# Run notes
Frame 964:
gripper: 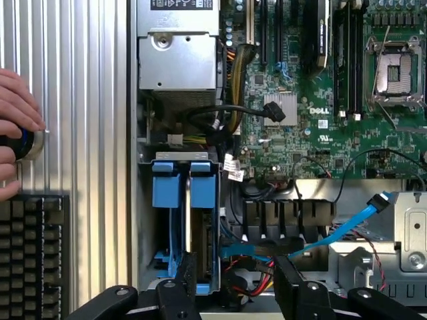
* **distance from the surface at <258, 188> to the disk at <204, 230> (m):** 0.15
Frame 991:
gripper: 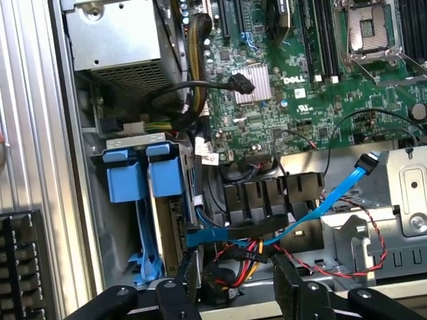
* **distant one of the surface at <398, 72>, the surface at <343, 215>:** surface at <398, 72>
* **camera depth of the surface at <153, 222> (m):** 0.21
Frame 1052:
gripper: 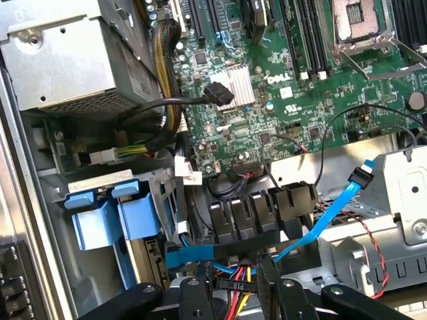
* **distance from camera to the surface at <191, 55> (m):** 0.30
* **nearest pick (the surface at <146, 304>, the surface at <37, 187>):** surface at <146, 304>
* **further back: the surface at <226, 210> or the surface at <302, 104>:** surface at <302, 104>
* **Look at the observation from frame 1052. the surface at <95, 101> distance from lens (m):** 0.18
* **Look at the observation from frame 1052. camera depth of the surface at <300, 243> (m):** 0.20
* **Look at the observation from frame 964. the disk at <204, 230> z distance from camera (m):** 0.23
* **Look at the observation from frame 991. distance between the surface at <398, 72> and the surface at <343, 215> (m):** 0.21
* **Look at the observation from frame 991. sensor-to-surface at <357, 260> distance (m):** 0.21
